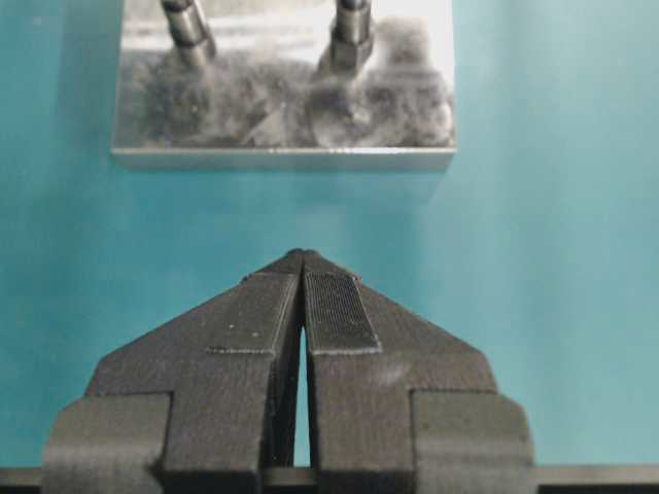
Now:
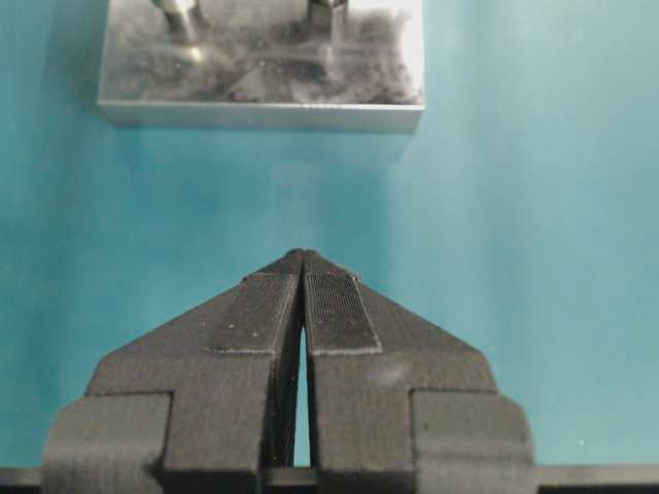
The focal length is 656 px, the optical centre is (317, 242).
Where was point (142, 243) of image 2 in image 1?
[161, 297]
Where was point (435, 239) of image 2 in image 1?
[469, 289]
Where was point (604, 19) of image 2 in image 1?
[650, 42]
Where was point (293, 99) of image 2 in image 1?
[318, 143]
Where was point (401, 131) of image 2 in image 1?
[432, 172]
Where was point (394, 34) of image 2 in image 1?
[424, 71]
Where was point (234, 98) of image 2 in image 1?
[254, 143]
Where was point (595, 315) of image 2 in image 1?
[641, 370]
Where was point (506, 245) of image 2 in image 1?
[545, 294]
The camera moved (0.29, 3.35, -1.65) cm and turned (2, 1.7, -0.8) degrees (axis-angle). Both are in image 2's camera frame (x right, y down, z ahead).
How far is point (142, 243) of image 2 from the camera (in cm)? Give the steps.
Match in image 1: (161, 297)
Lens distortion: small
Corrected for the turn = (161, 297) rotated by (-2, -1.7, 0.8) degrees = (139, 318)
Disparity in y = 318 - 243 = 75 px
Pixels from centre = 318 - 242 = 76 px
Depth = (focal length * move down - pixels from centre * move ahead) / disparity = (656 * 3.35 - 76 * (-1.65)) / 75 = (2197.6 - (-125.4)) / 75 = 2323 / 75 = 31.0 cm
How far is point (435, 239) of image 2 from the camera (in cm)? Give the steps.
Match in image 1: (469, 289)
Lens distortion: small
Corrected for the turn = (469, 289) rotated by (-2, -1.7, 0.8) degrees = (448, 314)
Disparity in y = 314 - 239 = 75 px
Pixels from centre = 314 - 242 = 72 px
Depth = (focal length * move down - pixels from centre * move ahead) / disparity = (656 * 3.35 - 72 * (-1.65)) / 75 = (2197.6 - (-118.8)) / 75 = 2316.4 / 75 = 30.9 cm
